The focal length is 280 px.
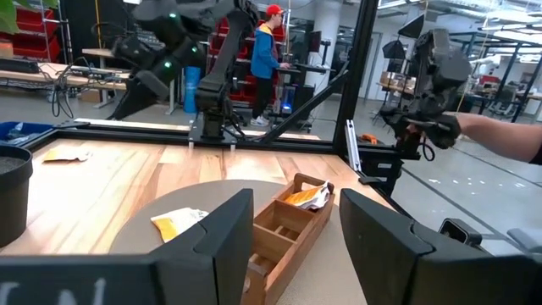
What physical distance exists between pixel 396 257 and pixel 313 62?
461.5 cm

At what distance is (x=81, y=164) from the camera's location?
0.539 m

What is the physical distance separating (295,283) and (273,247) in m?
0.048

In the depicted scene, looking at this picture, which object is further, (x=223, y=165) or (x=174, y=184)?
(x=223, y=165)

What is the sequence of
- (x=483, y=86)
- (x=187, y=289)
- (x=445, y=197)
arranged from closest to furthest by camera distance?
(x=187, y=289)
(x=445, y=197)
(x=483, y=86)

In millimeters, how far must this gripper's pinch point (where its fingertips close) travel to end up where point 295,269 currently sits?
257

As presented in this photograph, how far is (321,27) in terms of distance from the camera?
451.2 cm

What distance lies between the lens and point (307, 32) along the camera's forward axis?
4.302 metres

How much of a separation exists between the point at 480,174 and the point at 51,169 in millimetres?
4334

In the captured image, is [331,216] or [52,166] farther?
[52,166]

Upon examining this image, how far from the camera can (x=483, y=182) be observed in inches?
126.83

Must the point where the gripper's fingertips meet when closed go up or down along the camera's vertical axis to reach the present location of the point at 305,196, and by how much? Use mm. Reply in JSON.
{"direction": "down", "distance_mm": 44}

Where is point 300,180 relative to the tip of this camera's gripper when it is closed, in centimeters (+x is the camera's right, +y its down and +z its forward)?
(3.6, 2.6, 36.6)

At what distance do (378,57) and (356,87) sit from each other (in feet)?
16.429

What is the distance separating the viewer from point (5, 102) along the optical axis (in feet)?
10.614

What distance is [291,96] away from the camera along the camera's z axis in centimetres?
404.3

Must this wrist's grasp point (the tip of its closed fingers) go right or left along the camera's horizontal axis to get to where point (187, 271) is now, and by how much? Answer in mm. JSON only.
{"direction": "left", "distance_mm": 25}

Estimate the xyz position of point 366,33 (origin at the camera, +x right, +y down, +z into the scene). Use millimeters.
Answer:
(236, -308, 690)

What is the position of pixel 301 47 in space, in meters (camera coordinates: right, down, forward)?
(0.444, -1.721, 4.362)

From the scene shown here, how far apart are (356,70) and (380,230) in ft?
2.362

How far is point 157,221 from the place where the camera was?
0.393m

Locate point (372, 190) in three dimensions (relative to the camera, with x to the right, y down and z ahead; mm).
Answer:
(223, 80, 616)

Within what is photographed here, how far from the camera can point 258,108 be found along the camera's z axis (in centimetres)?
400.4

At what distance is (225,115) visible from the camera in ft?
2.378

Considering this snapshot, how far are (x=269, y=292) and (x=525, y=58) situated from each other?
590.9cm

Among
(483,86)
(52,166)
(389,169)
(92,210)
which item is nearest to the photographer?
(92,210)

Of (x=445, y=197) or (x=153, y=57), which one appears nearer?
(x=153, y=57)
